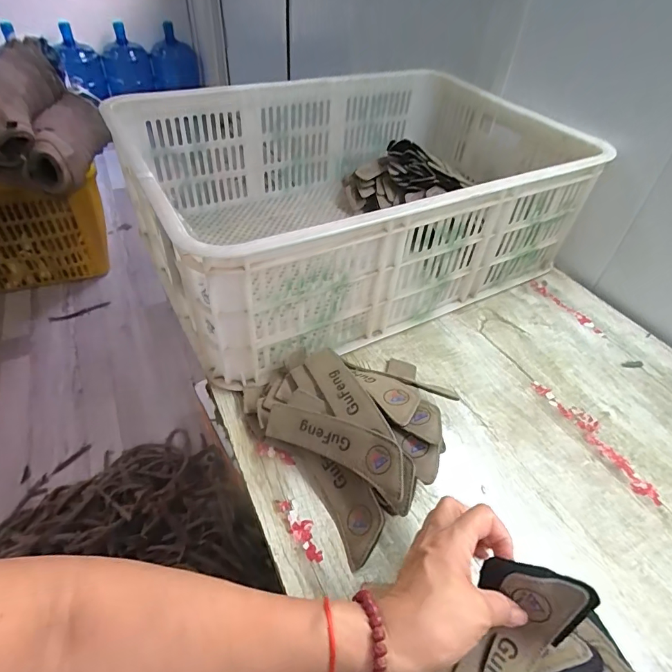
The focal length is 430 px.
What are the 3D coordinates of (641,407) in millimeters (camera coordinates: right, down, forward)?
(378, 89, 530)

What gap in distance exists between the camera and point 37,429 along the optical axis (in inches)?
43.57

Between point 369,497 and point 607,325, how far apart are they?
48.5 centimetres

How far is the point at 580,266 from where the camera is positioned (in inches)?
28.36

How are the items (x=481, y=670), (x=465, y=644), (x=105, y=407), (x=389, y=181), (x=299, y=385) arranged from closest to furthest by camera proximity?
(x=465, y=644)
(x=481, y=670)
(x=299, y=385)
(x=389, y=181)
(x=105, y=407)

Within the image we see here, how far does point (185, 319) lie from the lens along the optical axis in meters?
0.577

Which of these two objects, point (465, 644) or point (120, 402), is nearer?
point (465, 644)

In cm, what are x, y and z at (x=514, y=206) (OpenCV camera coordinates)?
(23.0, -16.7, 55.2)

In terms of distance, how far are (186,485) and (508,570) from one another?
2.509ft

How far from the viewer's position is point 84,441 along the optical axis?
3.504 feet

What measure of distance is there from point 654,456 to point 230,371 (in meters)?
0.488

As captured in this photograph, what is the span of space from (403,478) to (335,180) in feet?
2.246

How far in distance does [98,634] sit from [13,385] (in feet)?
4.202

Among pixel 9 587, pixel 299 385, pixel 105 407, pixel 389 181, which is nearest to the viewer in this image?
pixel 9 587

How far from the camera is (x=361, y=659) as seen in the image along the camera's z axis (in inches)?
9.98

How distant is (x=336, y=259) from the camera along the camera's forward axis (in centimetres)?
43.6

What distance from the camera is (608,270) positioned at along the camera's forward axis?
2.267 feet

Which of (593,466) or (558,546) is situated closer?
(558,546)

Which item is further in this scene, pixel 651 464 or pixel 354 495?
pixel 651 464

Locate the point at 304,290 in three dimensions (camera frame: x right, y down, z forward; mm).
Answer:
(-32, -47, 445)

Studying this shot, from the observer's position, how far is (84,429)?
1.099m

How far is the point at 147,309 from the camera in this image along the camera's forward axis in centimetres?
155.4

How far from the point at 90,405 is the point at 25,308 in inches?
28.28
